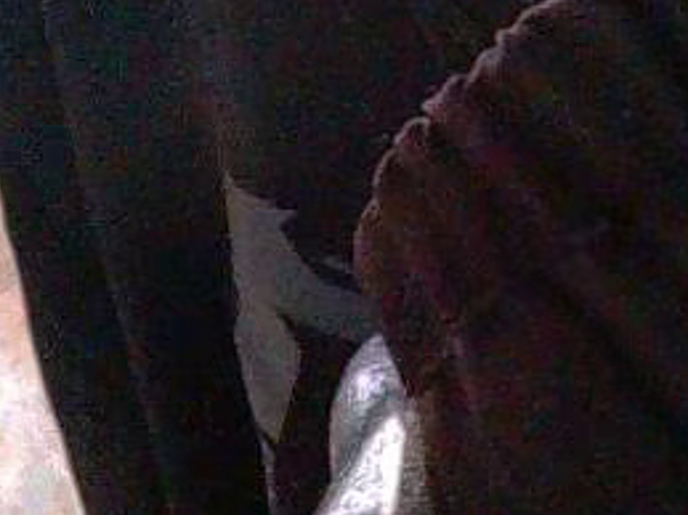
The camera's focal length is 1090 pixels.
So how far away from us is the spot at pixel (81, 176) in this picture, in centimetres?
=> approximately 30.4 cm
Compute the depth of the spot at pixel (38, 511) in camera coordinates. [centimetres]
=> approximately 84.3 cm
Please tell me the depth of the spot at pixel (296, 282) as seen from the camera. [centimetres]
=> approximately 27.2 cm
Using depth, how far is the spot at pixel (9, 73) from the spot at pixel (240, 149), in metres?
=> approximately 0.090 m
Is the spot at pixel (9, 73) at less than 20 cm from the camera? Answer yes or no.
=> no
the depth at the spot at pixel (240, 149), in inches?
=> approximately 9.8 in
